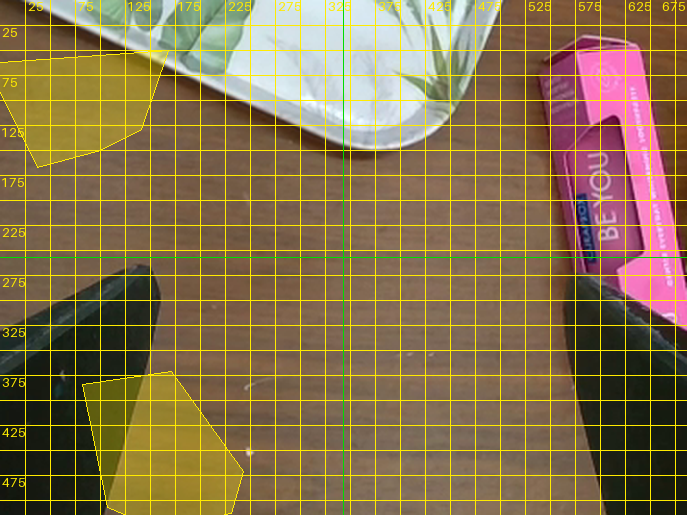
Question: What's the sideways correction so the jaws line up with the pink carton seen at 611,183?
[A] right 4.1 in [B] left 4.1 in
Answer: [A] right 4.1 in

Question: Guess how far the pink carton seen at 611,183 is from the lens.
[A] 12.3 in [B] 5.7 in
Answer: [A] 12.3 in

